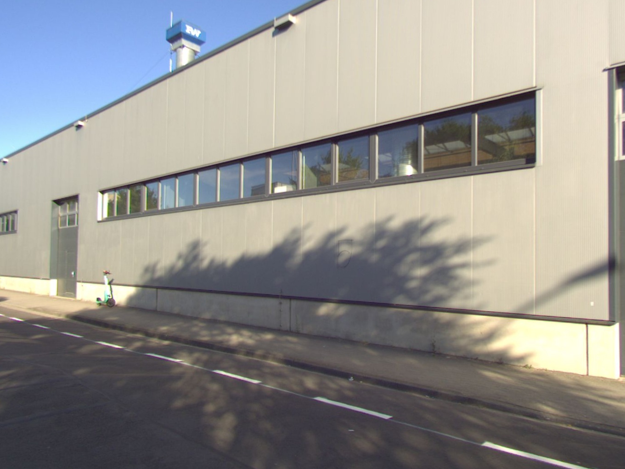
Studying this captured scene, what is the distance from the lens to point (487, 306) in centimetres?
737

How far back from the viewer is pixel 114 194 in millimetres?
20063

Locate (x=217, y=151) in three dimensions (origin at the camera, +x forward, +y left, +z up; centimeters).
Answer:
(1268, 260, 221)

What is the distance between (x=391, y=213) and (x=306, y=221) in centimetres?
227

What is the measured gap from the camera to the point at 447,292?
7.85 metres

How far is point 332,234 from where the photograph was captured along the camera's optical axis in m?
9.67

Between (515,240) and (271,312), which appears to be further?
(271,312)

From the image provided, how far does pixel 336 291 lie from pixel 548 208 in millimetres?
4334

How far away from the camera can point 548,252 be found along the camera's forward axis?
6.80 meters

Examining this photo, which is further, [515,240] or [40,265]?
[40,265]

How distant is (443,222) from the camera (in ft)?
26.1

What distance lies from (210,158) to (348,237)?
17.6 ft

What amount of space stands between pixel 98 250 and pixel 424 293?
13.8m

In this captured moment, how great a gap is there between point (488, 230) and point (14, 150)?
26.7 m

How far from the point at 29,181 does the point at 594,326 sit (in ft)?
83.4

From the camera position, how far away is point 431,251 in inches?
319

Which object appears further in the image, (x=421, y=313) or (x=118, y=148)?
(x=118, y=148)

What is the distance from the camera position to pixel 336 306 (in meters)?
9.53

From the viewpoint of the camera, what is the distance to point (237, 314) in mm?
11759

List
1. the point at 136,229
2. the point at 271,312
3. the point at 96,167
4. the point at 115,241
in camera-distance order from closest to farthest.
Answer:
the point at 271,312
the point at 136,229
the point at 115,241
the point at 96,167

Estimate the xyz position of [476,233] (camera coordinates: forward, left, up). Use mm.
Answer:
(7558, -2734, 18)

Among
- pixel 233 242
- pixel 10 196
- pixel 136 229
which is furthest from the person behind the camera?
pixel 10 196

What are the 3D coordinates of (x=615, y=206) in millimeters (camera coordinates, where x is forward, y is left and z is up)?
(6212, -4173, 372)
